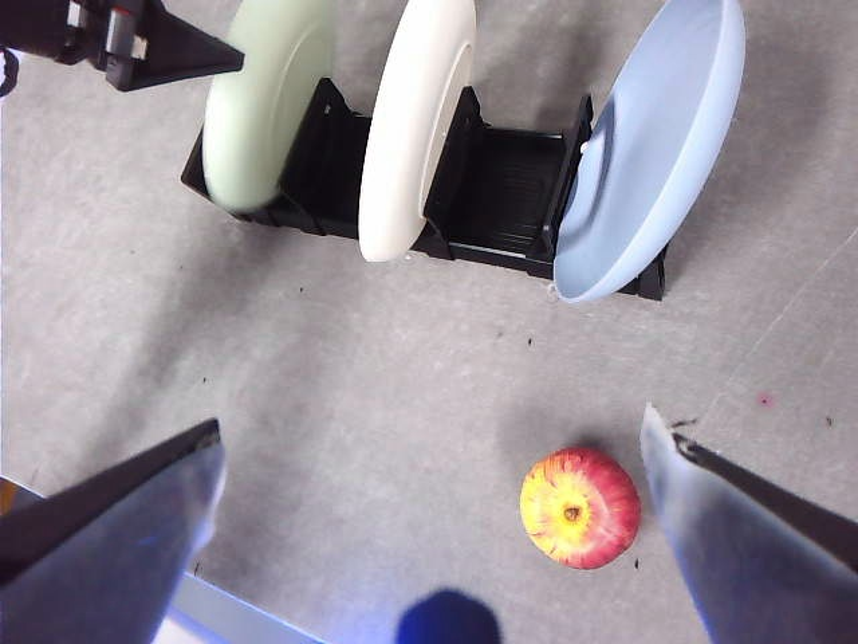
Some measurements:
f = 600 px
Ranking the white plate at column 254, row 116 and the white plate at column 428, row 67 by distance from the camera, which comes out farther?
the white plate at column 254, row 116
